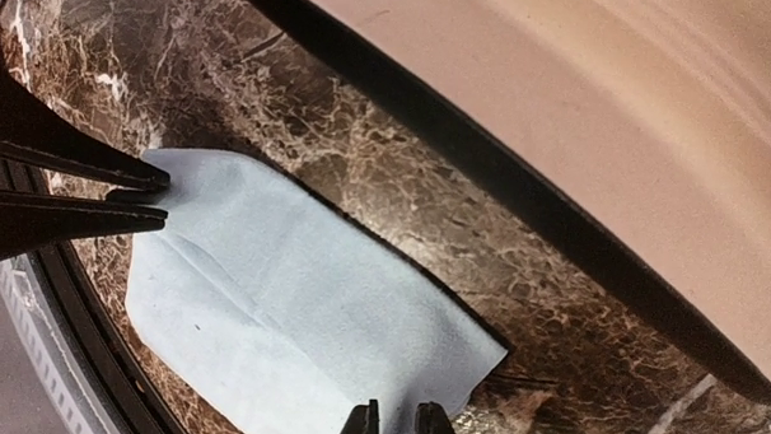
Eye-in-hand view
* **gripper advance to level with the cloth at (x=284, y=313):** 0.038 metres
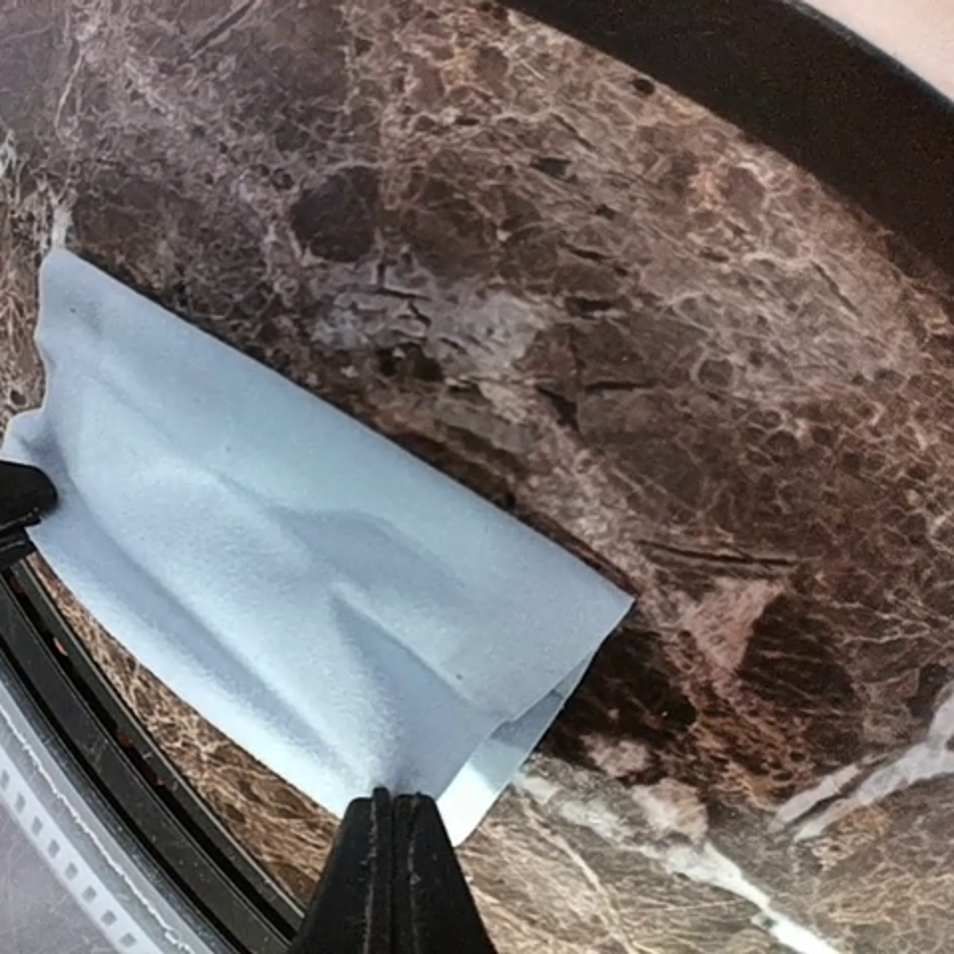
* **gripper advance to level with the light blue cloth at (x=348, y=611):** 0.026 metres
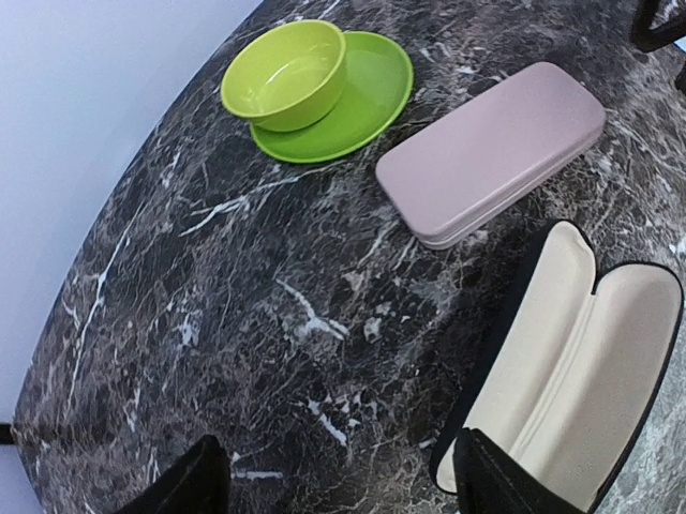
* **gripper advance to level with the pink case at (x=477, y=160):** 0.155 metres
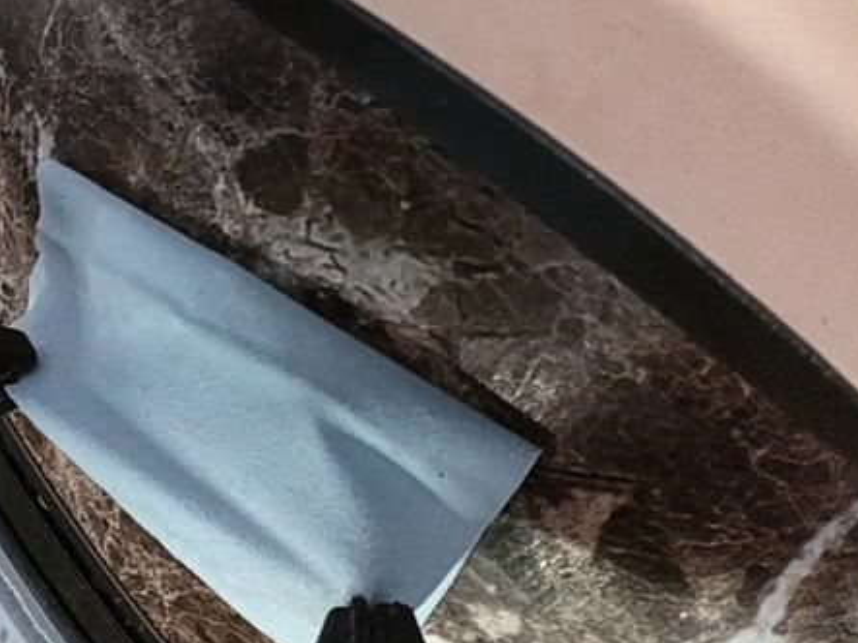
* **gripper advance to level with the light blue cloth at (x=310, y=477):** 0.029 metres
